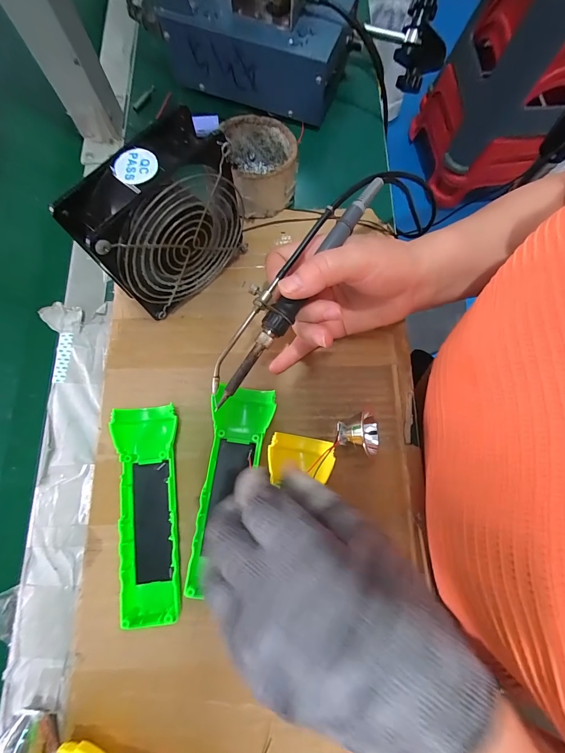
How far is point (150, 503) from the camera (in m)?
0.252
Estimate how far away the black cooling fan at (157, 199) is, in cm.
26.8
